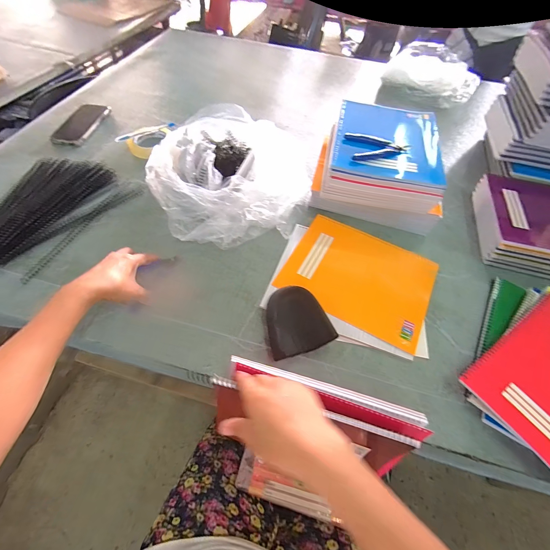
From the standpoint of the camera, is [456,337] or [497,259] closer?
[456,337]

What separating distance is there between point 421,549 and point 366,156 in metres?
0.527

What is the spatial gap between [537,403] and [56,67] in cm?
185.7

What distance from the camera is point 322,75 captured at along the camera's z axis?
0.983 metres

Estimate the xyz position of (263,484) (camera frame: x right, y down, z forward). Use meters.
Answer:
(-0.018, 0.332, 0.435)

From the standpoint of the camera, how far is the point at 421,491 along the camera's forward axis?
3.301 ft

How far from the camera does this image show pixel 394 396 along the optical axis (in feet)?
1.298

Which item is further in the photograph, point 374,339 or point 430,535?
point 374,339

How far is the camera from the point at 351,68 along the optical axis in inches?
40.99

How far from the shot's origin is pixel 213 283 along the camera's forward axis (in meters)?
0.478

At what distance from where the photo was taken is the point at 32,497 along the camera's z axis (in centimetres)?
97.9

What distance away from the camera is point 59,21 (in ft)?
5.744

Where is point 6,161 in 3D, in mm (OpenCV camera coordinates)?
(-626, -264, 639)

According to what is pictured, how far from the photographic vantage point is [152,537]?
0.414 meters

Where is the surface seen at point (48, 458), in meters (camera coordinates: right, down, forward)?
(-0.830, 0.673, 1.005)

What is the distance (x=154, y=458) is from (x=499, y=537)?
51.18 inches

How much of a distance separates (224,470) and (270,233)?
0.420m

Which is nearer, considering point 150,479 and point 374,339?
point 374,339

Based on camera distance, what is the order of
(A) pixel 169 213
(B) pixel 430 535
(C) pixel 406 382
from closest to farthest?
(B) pixel 430 535 < (C) pixel 406 382 < (A) pixel 169 213

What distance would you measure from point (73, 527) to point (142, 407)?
40.4cm

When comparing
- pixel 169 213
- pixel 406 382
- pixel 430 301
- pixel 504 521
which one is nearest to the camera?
pixel 406 382

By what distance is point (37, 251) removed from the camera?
49.8 cm

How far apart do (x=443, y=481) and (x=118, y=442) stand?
1.226 m
